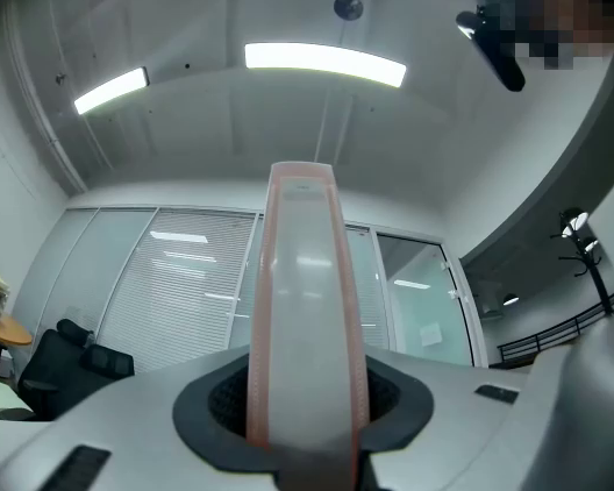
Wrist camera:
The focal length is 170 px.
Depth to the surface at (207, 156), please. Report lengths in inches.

82.7 in

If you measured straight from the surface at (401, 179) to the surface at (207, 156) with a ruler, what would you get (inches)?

107.6 in

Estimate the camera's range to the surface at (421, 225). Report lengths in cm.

182.9 cm

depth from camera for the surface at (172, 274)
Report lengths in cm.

112.8 cm

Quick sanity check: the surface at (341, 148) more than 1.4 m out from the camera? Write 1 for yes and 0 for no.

1

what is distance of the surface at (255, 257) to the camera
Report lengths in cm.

131.1 cm

